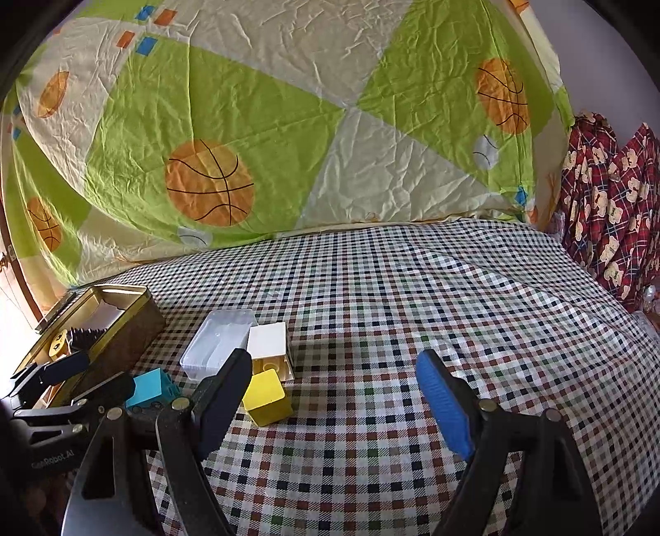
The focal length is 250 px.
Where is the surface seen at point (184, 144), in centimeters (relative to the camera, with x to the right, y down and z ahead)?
(-23.5, -22.1, 30.5)

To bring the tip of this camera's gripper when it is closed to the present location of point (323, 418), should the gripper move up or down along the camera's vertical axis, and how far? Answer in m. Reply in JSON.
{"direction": "down", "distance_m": 0.056}

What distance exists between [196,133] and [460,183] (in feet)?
1.472

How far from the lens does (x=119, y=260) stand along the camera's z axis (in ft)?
1.343

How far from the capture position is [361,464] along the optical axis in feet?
0.412

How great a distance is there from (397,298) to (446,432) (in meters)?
0.201

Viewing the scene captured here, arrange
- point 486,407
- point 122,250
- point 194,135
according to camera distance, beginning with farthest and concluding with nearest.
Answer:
point 122,250 > point 194,135 > point 486,407

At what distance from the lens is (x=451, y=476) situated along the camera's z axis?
107 mm

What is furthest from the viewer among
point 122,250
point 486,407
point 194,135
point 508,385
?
point 122,250

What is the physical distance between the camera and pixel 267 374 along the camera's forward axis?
0.544ft

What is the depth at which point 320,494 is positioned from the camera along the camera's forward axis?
11.1 centimetres

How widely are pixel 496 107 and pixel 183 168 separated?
21.82 inches

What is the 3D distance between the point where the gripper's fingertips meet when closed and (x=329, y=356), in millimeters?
82

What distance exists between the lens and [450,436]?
6.7 cm

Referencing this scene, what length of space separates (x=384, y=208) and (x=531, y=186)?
322mm

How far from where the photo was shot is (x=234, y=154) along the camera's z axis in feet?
1.089

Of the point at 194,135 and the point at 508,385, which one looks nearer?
the point at 508,385

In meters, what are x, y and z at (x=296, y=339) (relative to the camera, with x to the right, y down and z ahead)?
(-0.034, 0.051, 0.230)

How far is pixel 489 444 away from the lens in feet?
0.162

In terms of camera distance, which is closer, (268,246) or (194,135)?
(194,135)

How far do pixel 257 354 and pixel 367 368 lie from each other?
86 mm

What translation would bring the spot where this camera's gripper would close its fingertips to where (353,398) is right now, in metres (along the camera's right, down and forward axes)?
(0.014, 0.047, 0.041)

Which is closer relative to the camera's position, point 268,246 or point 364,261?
point 364,261

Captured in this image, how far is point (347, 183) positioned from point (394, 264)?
156 millimetres

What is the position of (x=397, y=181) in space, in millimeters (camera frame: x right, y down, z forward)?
(105, -168, 382)

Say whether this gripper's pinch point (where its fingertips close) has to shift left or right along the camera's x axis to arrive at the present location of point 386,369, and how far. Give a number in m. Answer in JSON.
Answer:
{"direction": "right", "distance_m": 0.041}

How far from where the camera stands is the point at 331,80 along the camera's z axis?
0.288 meters
